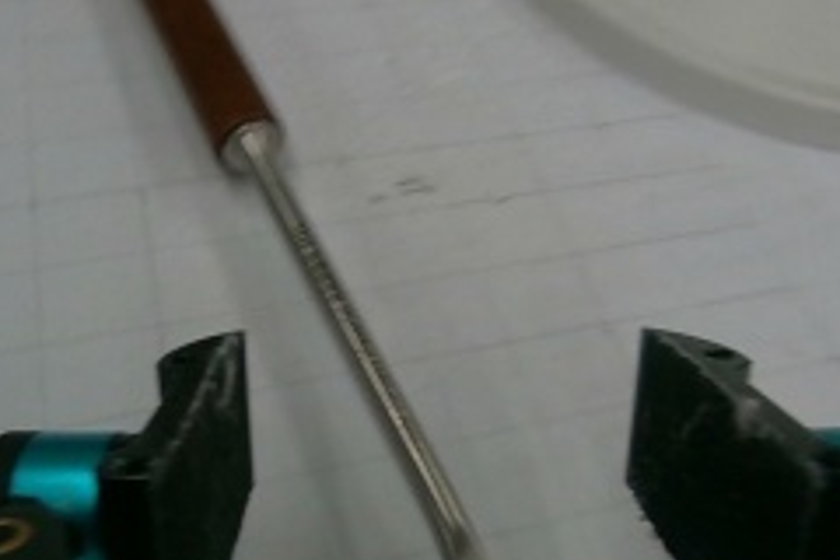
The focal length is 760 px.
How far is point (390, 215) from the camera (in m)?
0.178
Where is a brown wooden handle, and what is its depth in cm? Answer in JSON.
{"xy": [225, 99], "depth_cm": 17.9}
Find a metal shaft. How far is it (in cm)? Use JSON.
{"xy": [253, 141], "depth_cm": 17.7}
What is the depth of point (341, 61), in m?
0.205
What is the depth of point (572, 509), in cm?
14.4
